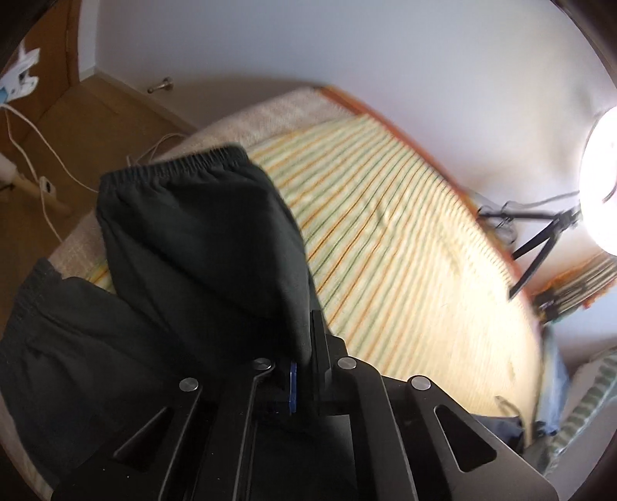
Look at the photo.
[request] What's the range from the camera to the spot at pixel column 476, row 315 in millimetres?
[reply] 184 mm
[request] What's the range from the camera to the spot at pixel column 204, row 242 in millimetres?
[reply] 127 mm
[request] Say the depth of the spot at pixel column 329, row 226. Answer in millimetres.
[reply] 168 mm
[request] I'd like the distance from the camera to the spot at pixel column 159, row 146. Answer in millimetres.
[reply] 520 mm
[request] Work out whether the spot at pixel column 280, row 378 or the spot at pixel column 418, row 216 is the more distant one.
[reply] the spot at pixel column 418, row 216
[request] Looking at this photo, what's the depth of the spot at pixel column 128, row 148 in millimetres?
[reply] 478 mm
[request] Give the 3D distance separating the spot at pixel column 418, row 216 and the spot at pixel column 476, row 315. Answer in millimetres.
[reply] 118 mm
